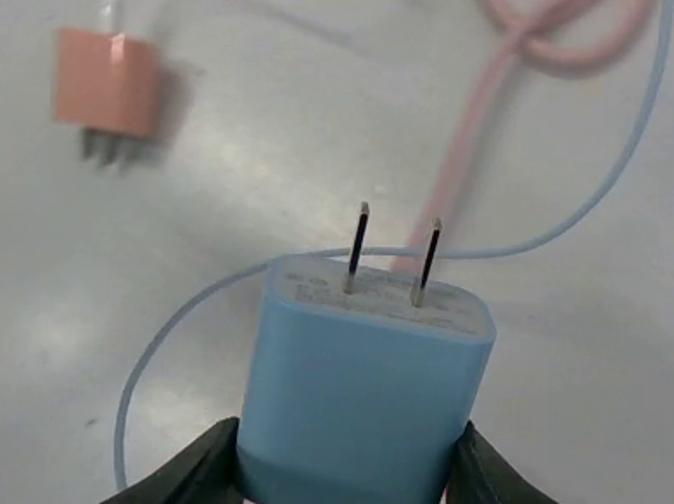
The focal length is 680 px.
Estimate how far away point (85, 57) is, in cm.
30.8
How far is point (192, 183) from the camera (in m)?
0.331
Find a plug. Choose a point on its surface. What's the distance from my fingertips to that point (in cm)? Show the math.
Where the fingertips would meet: pixel (343, 436), depth ≈ 14.9 cm
Plug: pixel (106, 71), depth ≈ 30.6 cm
Forward = object depth − fingertip depth = 30.6 − 14.9 = 15.7 cm
Right of the fingertips ≈ -11.3 cm
Down from the fingertips ≈ -14.6 cm
Distance = √(forward² + right² + down²) = √(15.7² + (-11.3)² + (-14.6)²) = 24.2 cm
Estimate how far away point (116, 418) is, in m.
0.328
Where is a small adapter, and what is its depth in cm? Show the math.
Location: (367, 368)
Edge pixels: (256, 341), (475, 396)
Size in the image = √((475 − 256)² + (396 − 341)²) = 226 px
Actual size ≈ 4.1 cm
Distance = focal length × actual size / size in the image = 680 × 4.1 / 226 = 12.3 cm
